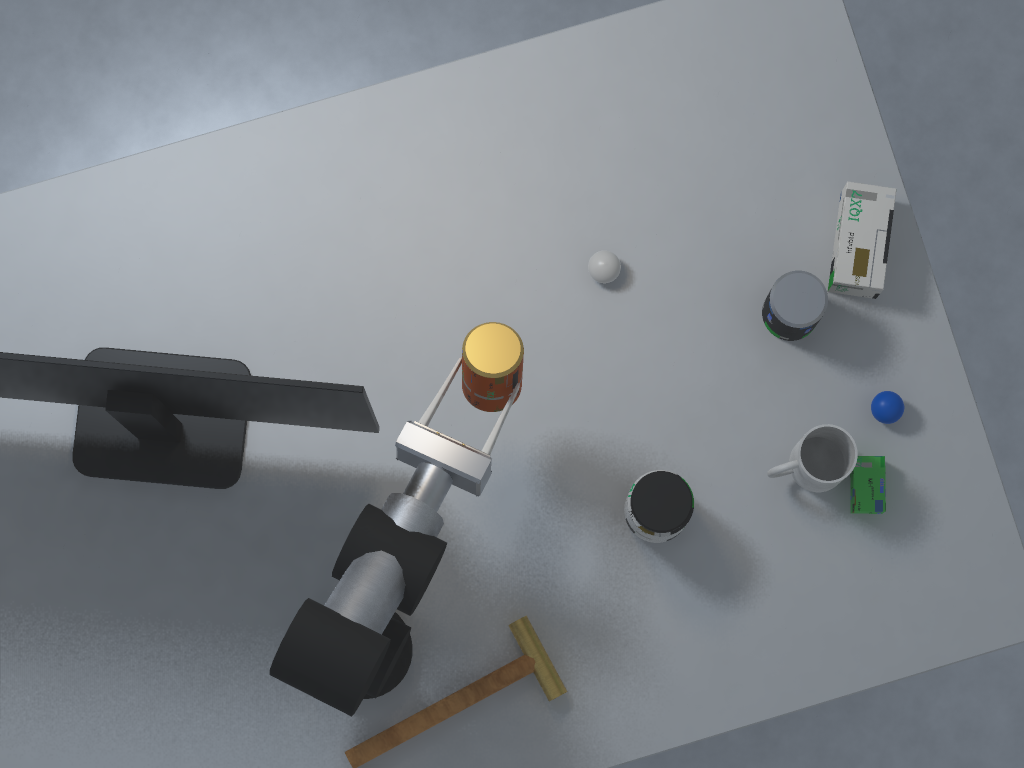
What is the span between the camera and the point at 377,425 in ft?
10.511

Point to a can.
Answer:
[794, 305]

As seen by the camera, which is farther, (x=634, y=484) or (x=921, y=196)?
(x=921, y=196)

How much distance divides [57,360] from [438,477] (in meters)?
0.469

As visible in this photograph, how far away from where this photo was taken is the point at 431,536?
3.014 m

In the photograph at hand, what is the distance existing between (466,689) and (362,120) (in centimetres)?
76.2

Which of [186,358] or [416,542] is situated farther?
[186,358]

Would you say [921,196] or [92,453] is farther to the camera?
[921,196]

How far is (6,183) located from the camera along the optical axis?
4.190m

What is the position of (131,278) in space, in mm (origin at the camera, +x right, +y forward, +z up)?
(-499, 3371, 138)

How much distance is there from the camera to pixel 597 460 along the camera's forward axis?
333.6 centimetres

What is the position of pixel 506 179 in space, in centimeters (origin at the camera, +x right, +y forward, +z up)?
(-0.7, 339.0, 27.0)

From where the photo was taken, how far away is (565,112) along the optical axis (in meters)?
3.404

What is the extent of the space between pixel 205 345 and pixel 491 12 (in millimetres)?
1102

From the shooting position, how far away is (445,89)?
11.182 ft

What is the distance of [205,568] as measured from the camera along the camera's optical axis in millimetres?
3315

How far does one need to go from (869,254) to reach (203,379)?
0.914 metres

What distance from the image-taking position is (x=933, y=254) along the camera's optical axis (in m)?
4.173

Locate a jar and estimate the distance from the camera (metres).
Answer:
(659,506), 3.204 metres
